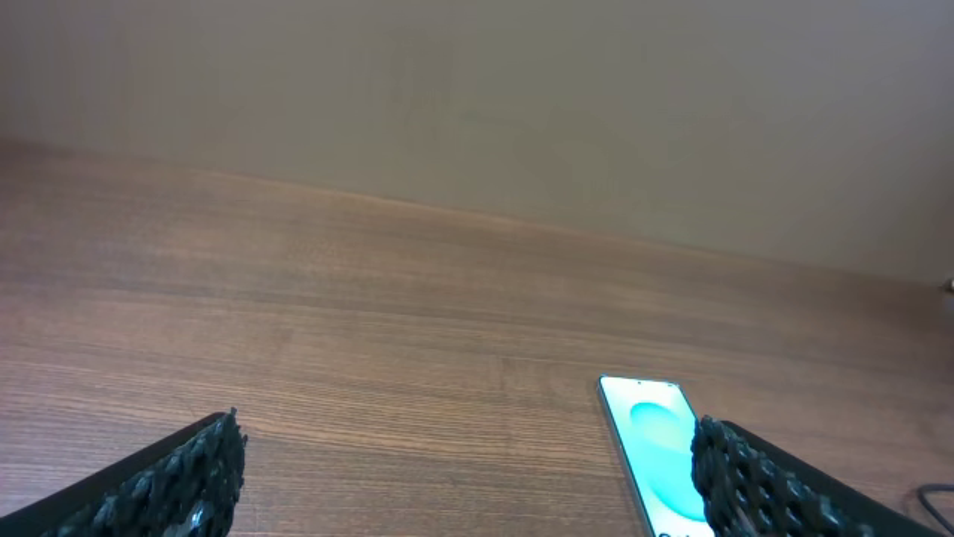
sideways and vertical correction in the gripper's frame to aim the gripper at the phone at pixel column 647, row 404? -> right 5.0 in, down 7.0 in
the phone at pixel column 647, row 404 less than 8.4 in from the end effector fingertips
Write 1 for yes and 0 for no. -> 0
